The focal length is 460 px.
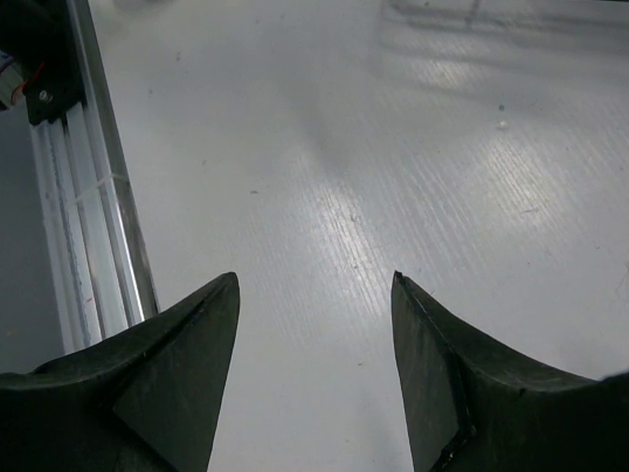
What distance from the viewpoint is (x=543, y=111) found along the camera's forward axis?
262 mm

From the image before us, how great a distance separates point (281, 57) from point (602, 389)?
1.180 feet

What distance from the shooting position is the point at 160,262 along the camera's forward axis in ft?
1.219

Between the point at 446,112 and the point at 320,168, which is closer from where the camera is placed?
the point at 446,112

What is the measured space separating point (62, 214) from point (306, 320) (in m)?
0.272

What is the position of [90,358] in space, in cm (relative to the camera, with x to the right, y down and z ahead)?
(-4.0, 2.2, 8.2)

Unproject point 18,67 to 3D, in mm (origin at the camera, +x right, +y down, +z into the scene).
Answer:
(-327, -187, 510)

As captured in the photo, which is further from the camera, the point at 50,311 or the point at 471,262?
the point at 50,311

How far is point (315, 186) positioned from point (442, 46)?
12.7cm

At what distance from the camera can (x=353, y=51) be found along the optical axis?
330 mm

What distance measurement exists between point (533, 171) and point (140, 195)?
30.8 cm

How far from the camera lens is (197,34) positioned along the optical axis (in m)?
0.408

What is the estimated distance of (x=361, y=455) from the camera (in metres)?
0.269

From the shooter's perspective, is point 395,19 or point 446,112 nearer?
point 446,112

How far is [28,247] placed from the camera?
0.446 metres

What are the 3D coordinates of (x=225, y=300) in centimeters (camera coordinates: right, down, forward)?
(-2.5, 1.8, 13.1)

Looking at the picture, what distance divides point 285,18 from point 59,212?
0.897 feet

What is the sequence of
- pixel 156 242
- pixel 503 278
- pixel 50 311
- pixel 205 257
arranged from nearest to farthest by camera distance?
pixel 503 278 → pixel 205 257 → pixel 156 242 → pixel 50 311

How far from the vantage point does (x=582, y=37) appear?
260 millimetres

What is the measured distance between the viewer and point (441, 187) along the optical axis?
28.1 centimetres

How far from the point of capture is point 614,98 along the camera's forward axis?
0.808ft

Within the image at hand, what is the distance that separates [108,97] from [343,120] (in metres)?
0.267

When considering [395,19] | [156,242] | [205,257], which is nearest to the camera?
[395,19]
